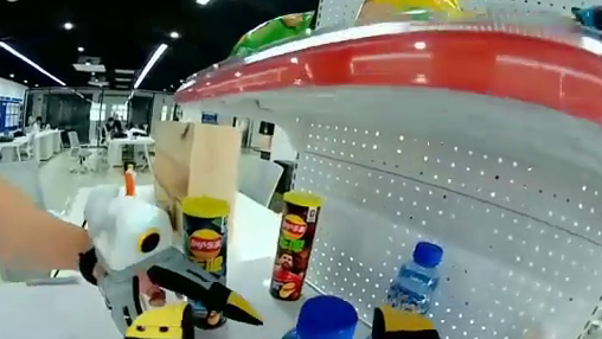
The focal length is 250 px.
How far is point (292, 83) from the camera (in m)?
0.137
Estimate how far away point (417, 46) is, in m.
0.079
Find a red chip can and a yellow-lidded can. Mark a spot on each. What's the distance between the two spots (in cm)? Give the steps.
Red chip can: at (293, 244), depth ≈ 43.1 cm
Yellow-lidded can: at (205, 247), depth ≈ 30.5 cm
Difference in the image plane ≈ 11.8 cm
Depth difference = 43.1 - 30.5 = 12.6 cm
Total distance = √(difference in the image plane² + depth difference²) = √(11.8² + 12.6²) = 17.3 cm
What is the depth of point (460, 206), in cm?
31.1
